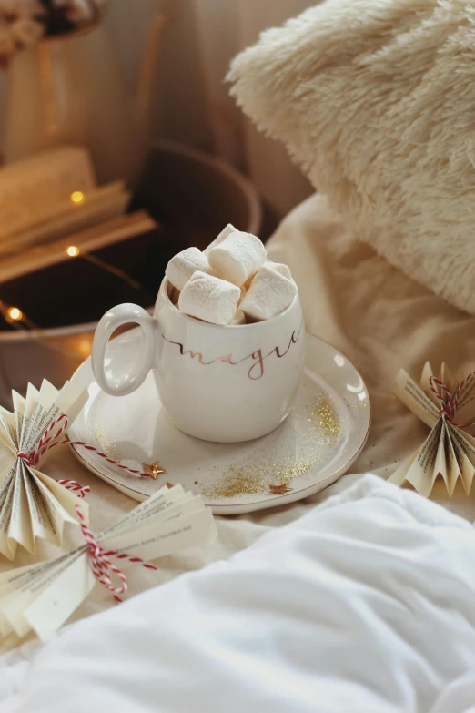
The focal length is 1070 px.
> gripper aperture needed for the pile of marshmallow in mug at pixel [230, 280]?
Approx. 7.7 cm
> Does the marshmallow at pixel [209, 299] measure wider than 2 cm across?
Yes
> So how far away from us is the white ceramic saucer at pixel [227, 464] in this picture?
Approx. 66.0 cm
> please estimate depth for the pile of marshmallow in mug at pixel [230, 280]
Approx. 63.7 cm
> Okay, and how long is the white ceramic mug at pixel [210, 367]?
Approx. 12.4 cm
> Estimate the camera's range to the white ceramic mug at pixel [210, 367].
Approx. 63.0 cm
